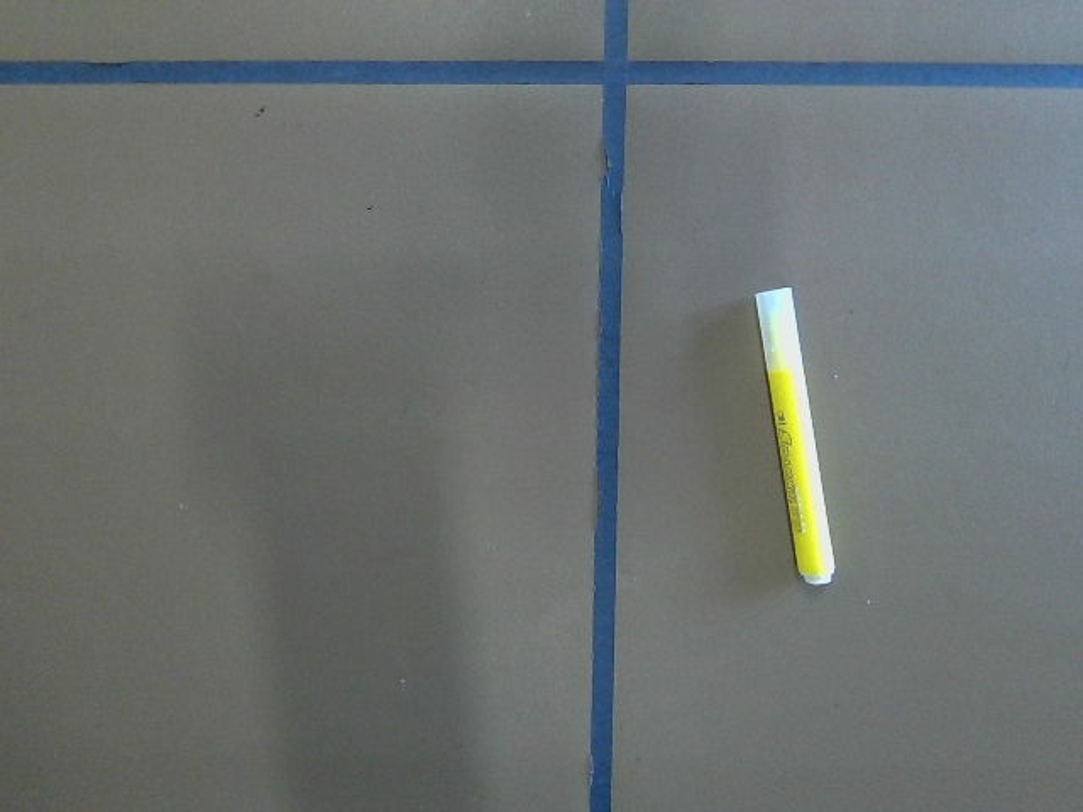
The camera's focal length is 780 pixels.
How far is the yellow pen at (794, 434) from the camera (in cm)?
34.9
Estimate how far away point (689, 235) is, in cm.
35.1
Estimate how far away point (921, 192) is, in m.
0.348
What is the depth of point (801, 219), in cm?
34.9
